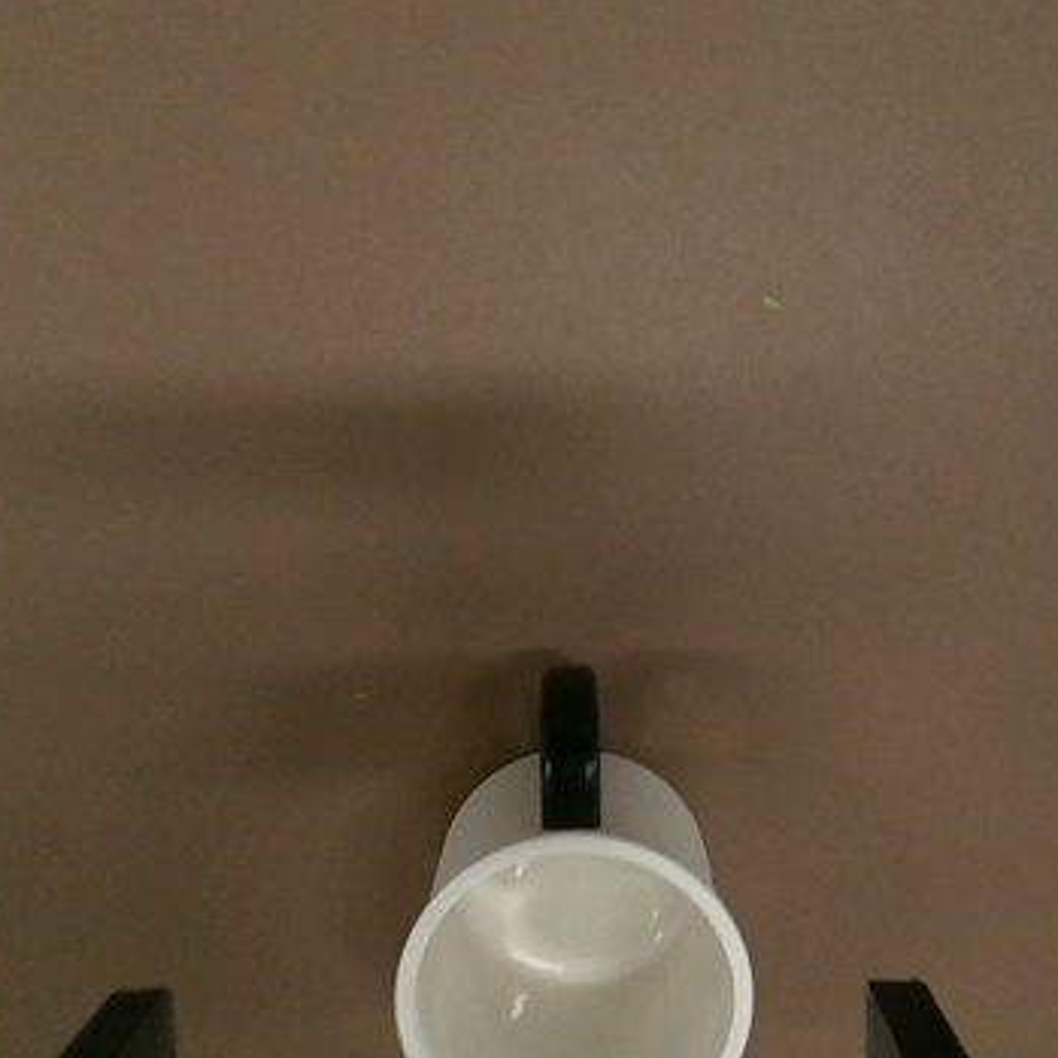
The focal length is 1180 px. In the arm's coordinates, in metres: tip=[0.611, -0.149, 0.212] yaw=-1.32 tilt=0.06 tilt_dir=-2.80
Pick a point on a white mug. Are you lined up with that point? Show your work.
White mug: pixel (577, 983)
Spot straight below the gripper: (554, 641)
Offset right in the picture ~ 0.006 m
Offset up in the picture ~ -0.120 m
Picture right, in the arm's axes = (cos(yaw), sin(yaw)) = (cos(-1.32), sin(-1.32)) = (0.248, -0.969)
Picture up, in the arm's axes = (-sin(yaw), cos(yaw)) = (0.969, 0.248)
Move = offset right * picture right + offset up * picture up = 0.006 * (0.248, -0.969) + (-0.120) * (0.969, 0.248) = (-0.115, -0.036) m
Target = tip + move = (0.611, -0.149) + (-0.115, -0.036) = (0.496, -0.185) m
Distance to move = sqrt((-0.115)**2 + (-0.036)**2) = 0.121 m
Lined up (within 0.02 m)? 0.121 >= 0.02, so no
